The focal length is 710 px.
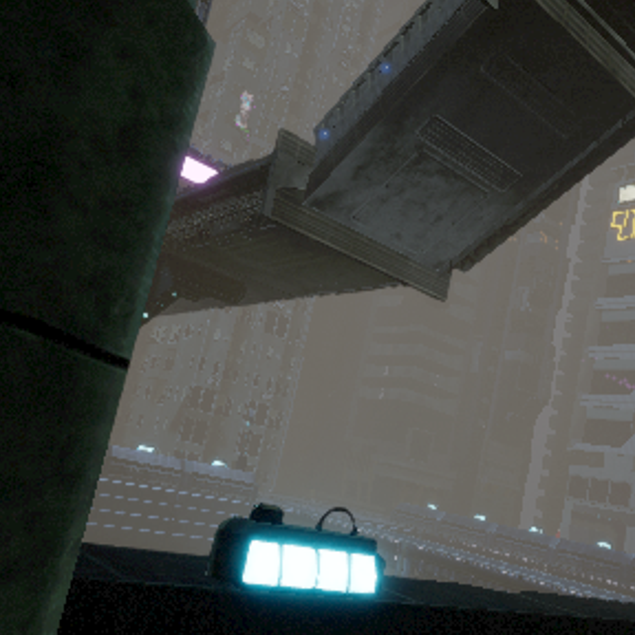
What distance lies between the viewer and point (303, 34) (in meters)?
74.5

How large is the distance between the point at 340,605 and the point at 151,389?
7138 cm

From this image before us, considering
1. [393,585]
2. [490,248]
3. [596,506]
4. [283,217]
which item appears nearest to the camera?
[393,585]

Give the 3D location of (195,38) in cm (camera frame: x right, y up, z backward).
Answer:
(-22, 51, -135)

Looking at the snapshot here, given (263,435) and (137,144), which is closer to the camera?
(137,144)

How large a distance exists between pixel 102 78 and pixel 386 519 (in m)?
72.2

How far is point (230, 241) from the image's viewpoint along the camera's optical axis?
717 inches

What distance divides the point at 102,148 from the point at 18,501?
1.82 feet

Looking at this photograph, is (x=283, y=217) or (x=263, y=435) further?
(x=263, y=435)

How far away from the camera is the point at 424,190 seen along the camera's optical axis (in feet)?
50.1

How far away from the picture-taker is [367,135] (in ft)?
45.9

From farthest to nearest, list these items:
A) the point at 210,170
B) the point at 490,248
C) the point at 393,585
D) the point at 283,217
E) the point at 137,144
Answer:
the point at 210,170, the point at 490,248, the point at 283,217, the point at 393,585, the point at 137,144

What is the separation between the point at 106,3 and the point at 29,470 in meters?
0.72

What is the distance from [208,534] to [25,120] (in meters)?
51.5

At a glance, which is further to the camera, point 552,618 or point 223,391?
point 223,391

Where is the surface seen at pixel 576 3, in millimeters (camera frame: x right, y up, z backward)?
(4661, 5607, -12732)

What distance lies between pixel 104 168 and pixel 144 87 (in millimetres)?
172

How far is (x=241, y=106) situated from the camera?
71343 millimetres

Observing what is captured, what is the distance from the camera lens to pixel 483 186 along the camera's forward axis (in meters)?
15.4

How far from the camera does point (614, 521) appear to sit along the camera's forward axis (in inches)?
2914

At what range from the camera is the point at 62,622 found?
369 centimetres

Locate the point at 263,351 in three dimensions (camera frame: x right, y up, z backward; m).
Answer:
(-5.20, -3.48, -69.54)

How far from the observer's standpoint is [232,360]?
6919cm
